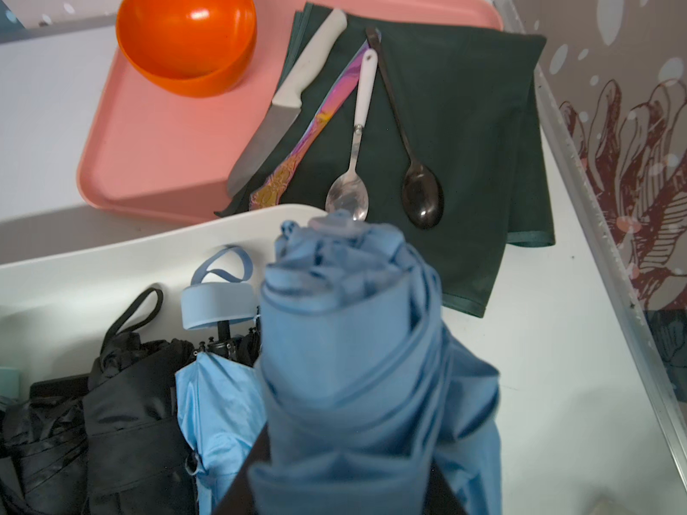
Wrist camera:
1. ok so point 95,391 and the orange plastic bowl at pixel 184,44, which one is further away from the camera in this shot
A) point 95,391
B) the orange plastic bowl at pixel 184,44
B
2. How far from the orange plastic bowl at pixel 184,44 is the dark green cloth at pixel 456,133?
A) 143 centimetres
B) 46 centimetres
C) 26 centimetres
D) 81 centimetres
C
3. Let me know the depth of the flat pink tray at pixel 153,147.
A) 27 centimetres
B) 53 centimetres
A
4. Along the viewing direction, how far away is the dark green cloth at pixel 456,133?
A) 27 centimetres
B) 40 centimetres
A
5. How far apart, point to point, are point 532,104 and point 95,391?
A) 41 centimetres
B) 64 centimetres
A
6. Distance of point 86,233 from the lens?
A) 49 centimetres
B) 188 centimetres
C) 96 centimetres
D) 25 centimetres
D
7. In terms of distance from the camera, does point 172,244 exceed point 478,117?
A) Yes
B) No
B
